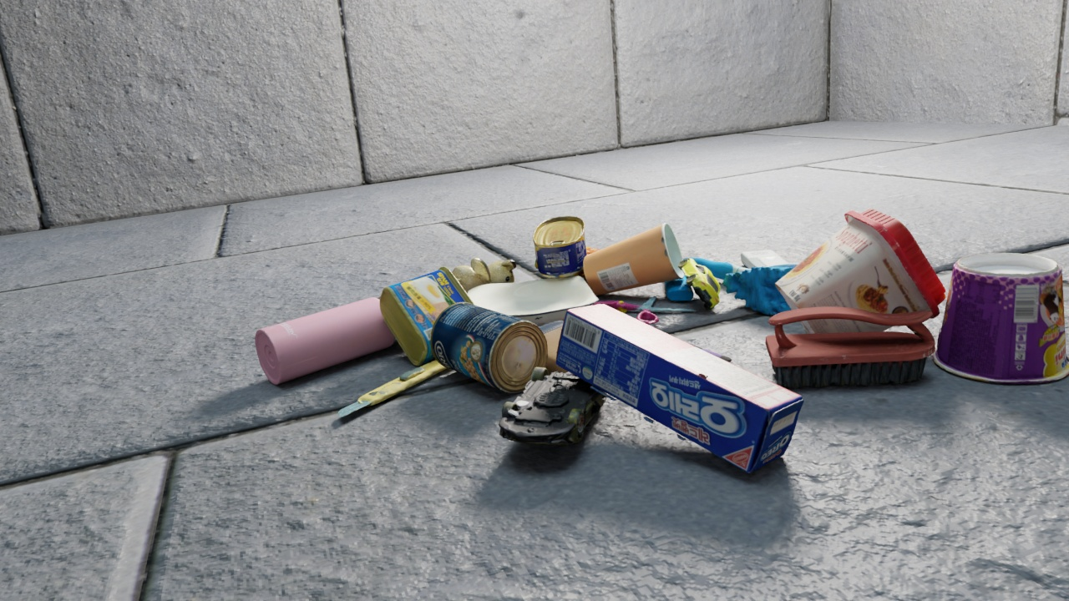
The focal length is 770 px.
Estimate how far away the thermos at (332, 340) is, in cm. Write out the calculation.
Edges: (259, 359), (383, 318)
Real size across the view ~ 15.5 cm
Size in pixels = sqrt((383 - 259)**2 + (359 - 318)**2) = 131 px
Depth = focal length * real size / size in pixels = 770 * 15.5 / 131 = 91.1 cm
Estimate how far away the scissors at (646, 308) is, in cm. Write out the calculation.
Edges: (598, 301), (695, 311)
Real size across the view ~ 12.3 cm
Size in pixels = sqrt((695 - 598)**2 + (311 - 301)**2) = 98 px
Depth = focal length * real size / size in pixels = 770 * 12.3 / 98 = 96.6 cm
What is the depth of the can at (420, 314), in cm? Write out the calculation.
Edges: (387, 286), (431, 360)
Real size across the view ~ 10.0 cm
Size in pixels = sqrt((431 - 387)**2 + (360 - 286)**2) = 86 px
Depth = focal length * real size / size in pixels = 770 * 10.0 / 86 = 89.5 cm
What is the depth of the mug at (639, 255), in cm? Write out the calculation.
Edges: (588, 284), (679, 247)
Real size across the view ~ 13.4 cm
Size in pixels = sqrt((679 - 588)**2 + (284 - 247)**2) = 98 px
Depth = focal length * real size / size in pixels = 770 * 13.4 / 98 = 105.3 cm
